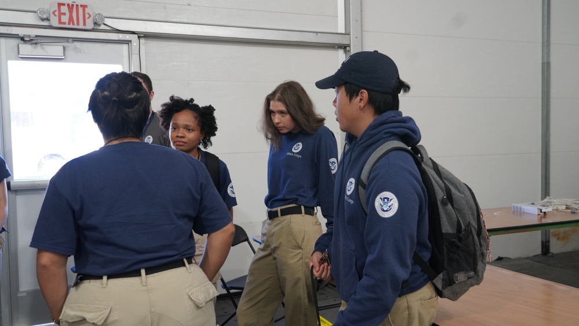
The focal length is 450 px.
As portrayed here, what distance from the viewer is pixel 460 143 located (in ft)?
15.4

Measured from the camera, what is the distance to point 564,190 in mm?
5102

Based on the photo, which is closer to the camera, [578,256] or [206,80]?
[206,80]

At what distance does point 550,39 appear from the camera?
4.98 metres

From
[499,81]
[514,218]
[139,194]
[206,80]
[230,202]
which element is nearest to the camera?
[139,194]

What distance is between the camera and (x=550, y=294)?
1.77 meters

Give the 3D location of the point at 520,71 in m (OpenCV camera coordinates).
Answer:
(2.52, -0.99, 4.92)

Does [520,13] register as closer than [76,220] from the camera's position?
No

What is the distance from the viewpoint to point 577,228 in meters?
5.24

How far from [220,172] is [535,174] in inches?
163

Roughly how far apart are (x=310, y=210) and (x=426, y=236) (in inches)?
41.8

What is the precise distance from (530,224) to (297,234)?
169cm

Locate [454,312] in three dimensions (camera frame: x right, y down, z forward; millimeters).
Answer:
(593, 540, 1628)

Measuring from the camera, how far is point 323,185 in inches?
87.2

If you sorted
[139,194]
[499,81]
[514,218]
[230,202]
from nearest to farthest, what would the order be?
[139,194] < [230,202] < [514,218] < [499,81]

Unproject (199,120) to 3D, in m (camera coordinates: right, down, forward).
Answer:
(-0.46, -0.22, 2.34)

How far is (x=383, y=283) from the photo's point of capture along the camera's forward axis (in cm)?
109

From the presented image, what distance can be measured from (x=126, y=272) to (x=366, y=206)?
2.16ft

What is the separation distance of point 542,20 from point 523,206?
2649 mm

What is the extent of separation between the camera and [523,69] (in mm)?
4926

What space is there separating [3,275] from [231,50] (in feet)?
7.90

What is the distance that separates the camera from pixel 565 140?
509 cm

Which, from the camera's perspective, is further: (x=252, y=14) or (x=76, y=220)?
(x=252, y=14)
